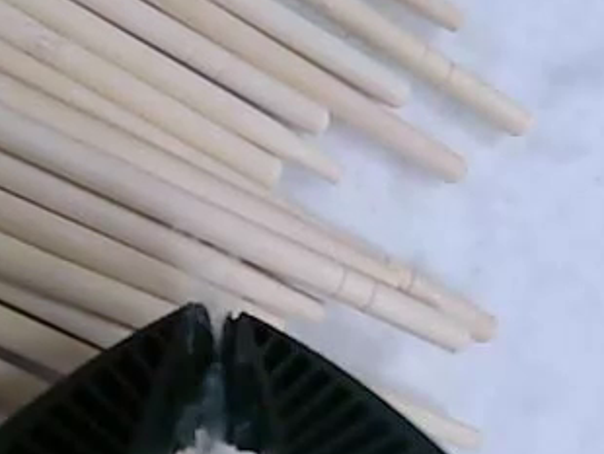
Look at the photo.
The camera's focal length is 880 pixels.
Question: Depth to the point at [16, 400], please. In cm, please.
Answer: 13.9 cm

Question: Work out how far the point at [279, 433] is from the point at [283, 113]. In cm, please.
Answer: 7.4 cm

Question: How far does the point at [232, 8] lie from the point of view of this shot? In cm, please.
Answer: 16.1 cm

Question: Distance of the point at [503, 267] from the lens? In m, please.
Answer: 0.184 m

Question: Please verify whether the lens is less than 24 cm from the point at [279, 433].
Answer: yes

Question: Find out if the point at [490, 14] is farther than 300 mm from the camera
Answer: no

